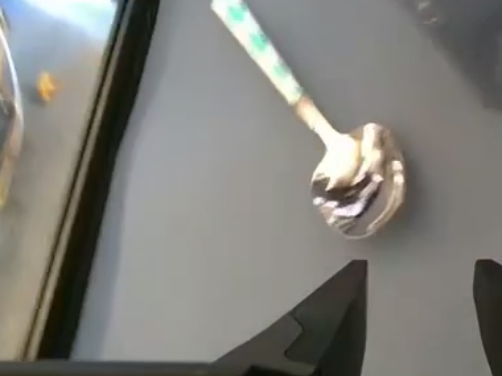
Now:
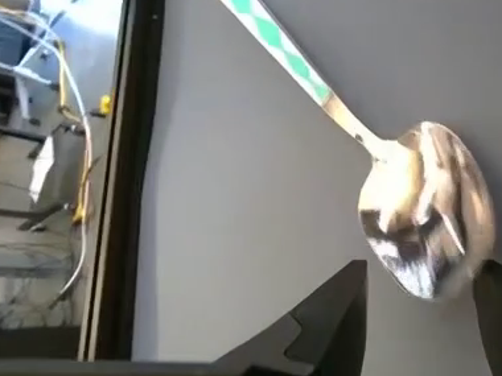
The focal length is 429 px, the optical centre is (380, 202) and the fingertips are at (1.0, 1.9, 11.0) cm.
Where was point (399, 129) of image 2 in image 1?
[351, 127]
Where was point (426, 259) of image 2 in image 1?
[355, 204]
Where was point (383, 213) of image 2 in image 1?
[331, 179]
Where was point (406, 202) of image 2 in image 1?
[349, 172]
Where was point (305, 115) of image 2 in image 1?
[274, 115]
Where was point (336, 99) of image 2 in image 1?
[304, 100]
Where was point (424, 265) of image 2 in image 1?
[352, 207]
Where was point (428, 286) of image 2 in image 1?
[352, 223]
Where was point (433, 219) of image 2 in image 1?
[366, 180]
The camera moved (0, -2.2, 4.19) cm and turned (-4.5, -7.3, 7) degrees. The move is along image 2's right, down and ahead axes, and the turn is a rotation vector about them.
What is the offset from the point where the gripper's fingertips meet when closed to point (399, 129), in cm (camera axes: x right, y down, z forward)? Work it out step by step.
Match in image 1: (351, 127)
Lens distortion: small
With the camera's turn undone = (351, 127) rotated by (4.5, 7.3, -7) degrees = (394, 93)
Shift in y = 93 - 129 = -36 px
Pixels from centre = 93 - 202 = -109 px
Depth = (focal length × move down - pixels from centre × move ahead) / shift = (429 × (-2.2) - (-109) × 4.19) / (-36) = (-943.8 - (-456.71)) / (-36) = -487.09 / (-36) = 13.5 cm
Right of the camera = (x - centre x) × depth / focal length = (399 - 380) × 13.5 / 429 = 0.6 cm
Down from the camera = (y - centre y) × depth / focal length = (129 - 202) × 13.5 / 429 = -2.3 cm
Offset = (right, down, depth) - fingertips = (0.6, -2.3, 13.5) - (1.0, 1.9, 11.0) = (-0.4, -4.2, 2.5) cm
Would the fingertips close on that exact spot? no
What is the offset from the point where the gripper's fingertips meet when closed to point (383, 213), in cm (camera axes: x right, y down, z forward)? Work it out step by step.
Match in image 1: (331, 179)
Lens distortion: small
With the camera's turn undone = (331, 179) rotated by (4.5, 7.3, -7) degrees = (381, 148)
Shift in y = 148 - 213 = -65 px
Pixels from centre = 148 - 202 = -54 px
Depth = (focal length × move down - pixels from centre × move ahead) / shift = (429 × (-2.2) - (-54) × 4.19) / (-65) = (-943.8 - (-226.26)) / (-65) = -717.54 / (-65) = 11.0 cm
Right of the camera = (x - centre x) × depth / focal length = (383 - 380) × 11.0 / 429 = 0.1 cm
Down from the camera = (y - centre y) × depth / focal length = (213 - 202) × 11.0 / 429 = 0.3 cm
Offset = (right, down, depth) - fingertips = (0.1, 0.3, 11.0) - (1.0, 1.9, 11.0) = (-0.9, -1.6, 0.0) cm
Would the fingertips close on that exact spot? maybe
